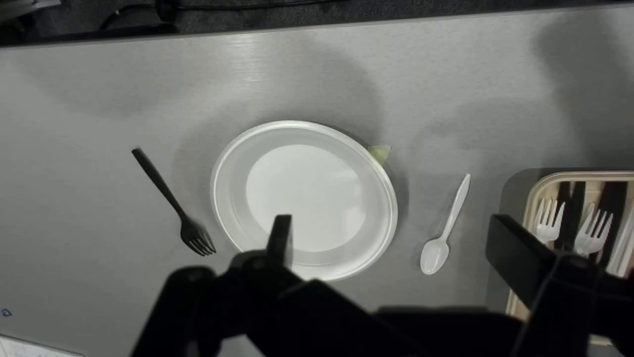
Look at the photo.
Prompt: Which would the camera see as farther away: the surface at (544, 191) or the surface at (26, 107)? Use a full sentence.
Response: For the surface at (544, 191) versus the surface at (26, 107), the deeper object is the surface at (26, 107).

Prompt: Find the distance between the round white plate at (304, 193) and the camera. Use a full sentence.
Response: The depth of the round white plate at (304, 193) is 44.6 cm.

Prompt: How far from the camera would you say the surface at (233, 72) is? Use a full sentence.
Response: Along the camera's viewing axis, the surface at (233, 72) is 39.4 cm out.

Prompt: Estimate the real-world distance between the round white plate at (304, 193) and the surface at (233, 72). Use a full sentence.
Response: The direct distance between the round white plate at (304, 193) and the surface at (233, 72) works out to 16.1 cm.

